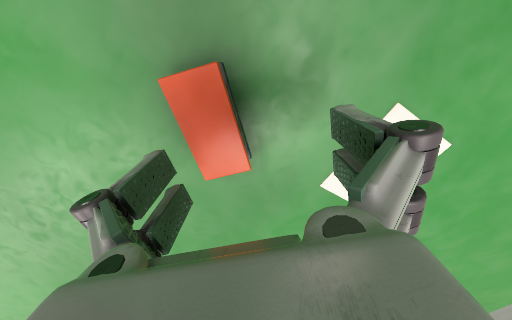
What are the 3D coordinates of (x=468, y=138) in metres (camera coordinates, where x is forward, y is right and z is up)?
(0.199, 0.236, 0.024)

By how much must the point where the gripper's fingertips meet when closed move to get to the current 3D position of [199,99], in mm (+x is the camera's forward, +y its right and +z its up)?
(19, -44, 51)

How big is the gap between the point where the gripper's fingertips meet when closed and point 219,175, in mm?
66

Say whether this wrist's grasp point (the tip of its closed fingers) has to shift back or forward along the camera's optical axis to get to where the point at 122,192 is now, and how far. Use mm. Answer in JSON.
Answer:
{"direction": "back", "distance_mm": 43}

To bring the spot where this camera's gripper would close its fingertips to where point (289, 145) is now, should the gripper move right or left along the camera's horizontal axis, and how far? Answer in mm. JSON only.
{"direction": "right", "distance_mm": 41}

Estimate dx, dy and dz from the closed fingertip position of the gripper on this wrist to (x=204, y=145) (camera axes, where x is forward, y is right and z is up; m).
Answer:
(0.038, -0.045, 0.015)

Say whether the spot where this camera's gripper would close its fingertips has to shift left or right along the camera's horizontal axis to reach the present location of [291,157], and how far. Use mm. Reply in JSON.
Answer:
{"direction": "right", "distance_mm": 44}

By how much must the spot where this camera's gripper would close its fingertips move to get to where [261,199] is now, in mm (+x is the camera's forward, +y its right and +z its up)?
(112, 10, -52)

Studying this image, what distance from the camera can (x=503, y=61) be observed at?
16.4 centimetres

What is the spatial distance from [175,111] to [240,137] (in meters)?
0.06

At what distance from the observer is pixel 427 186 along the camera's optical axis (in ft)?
0.76

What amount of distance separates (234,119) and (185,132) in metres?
0.05

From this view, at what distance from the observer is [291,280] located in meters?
0.03

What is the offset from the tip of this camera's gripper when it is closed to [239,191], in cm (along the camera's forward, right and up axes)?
(10.5, -1.9, -4.0)

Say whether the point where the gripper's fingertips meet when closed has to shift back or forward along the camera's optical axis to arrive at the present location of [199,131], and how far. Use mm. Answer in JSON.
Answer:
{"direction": "forward", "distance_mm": 32}

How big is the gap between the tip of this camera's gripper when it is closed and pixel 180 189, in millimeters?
57

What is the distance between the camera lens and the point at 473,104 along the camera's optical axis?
0.18 m

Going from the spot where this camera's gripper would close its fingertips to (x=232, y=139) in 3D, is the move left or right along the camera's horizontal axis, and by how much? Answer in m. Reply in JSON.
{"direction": "left", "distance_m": 0.019}

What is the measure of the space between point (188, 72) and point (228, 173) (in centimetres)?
9.5

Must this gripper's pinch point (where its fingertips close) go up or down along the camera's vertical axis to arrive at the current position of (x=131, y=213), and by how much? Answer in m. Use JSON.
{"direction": "down", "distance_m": 0.026}
